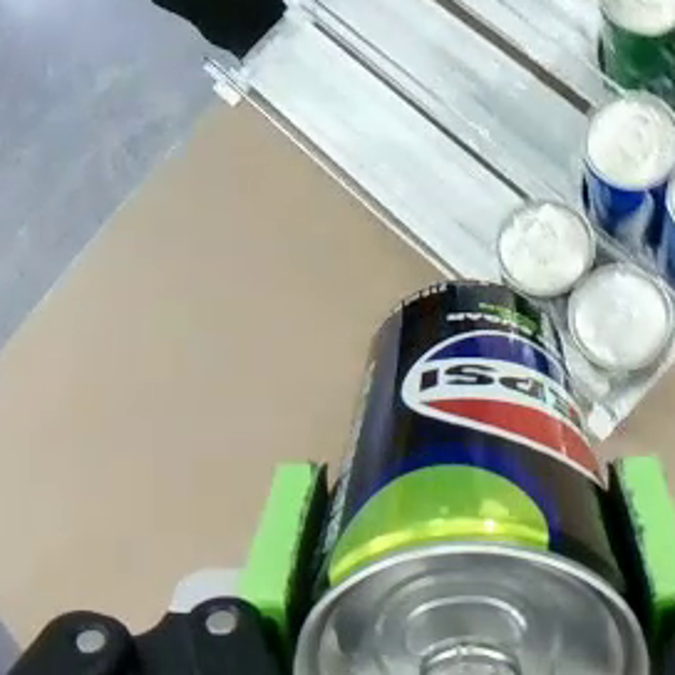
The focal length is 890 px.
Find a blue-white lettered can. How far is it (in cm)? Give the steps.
Pixel: (636, 137)
Edge pixels: (587, 154), (666, 178)
Size in the image = sqrt((666 - 587)^2 + (178 - 154)^2) = 83 px
Real size ≈ 4.1 cm
Depth = focal length * real size / size in the image = 890 * 4.1 / 83 = 44.0 cm
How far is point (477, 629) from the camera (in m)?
0.106
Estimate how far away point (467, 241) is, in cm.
58.5
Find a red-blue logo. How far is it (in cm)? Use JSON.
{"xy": [487, 380], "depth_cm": 14.6}
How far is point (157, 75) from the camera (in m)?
1.713
